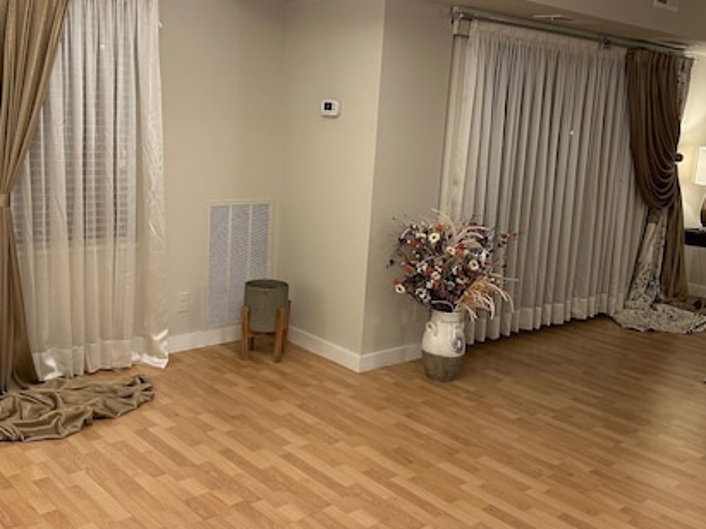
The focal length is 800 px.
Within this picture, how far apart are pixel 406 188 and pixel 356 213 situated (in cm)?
35

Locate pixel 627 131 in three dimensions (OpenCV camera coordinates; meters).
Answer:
(2.19, -1.06, 6.27)

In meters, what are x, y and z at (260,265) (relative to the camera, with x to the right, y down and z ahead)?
(-0.61, 0.00, 5.23)

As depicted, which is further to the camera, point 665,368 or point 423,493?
point 665,368

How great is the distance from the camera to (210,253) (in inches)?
196

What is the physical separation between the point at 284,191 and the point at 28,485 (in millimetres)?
2526

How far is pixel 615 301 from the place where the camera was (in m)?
6.50

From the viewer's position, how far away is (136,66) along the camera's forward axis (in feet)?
14.2

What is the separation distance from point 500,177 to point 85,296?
108 inches

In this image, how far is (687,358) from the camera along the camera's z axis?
5.53 m

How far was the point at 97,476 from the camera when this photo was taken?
337 centimetres

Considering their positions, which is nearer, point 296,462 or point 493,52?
point 296,462

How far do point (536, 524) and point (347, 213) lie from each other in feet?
7.23

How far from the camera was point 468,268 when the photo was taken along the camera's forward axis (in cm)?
455

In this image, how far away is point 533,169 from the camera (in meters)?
5.52

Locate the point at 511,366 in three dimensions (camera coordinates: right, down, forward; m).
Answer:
(1.01, 0.65, 5.09)

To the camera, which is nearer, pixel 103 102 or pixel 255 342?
pixel 103 102

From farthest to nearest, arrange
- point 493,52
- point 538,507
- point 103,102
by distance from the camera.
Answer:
point 493,52 > point 103,102 > point 538,507

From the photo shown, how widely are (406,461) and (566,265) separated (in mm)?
2849

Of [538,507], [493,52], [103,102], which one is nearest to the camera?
[538,507]

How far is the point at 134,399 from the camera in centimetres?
413

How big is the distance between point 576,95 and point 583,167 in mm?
549

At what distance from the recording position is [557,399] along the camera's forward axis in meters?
4.57
